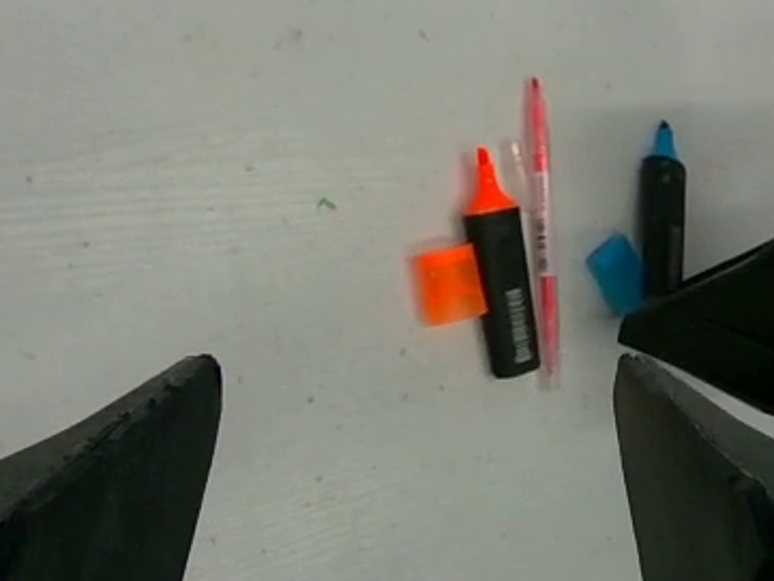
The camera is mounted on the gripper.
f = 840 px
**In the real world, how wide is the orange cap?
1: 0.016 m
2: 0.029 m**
2: 0.029 m

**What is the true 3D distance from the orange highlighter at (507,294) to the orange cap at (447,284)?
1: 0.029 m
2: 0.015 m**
1: 0.029 m

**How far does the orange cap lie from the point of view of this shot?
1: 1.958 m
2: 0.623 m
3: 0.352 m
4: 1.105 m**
3: 0.352 m

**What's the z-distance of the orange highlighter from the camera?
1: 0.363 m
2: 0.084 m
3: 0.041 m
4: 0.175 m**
1: 0.363 m

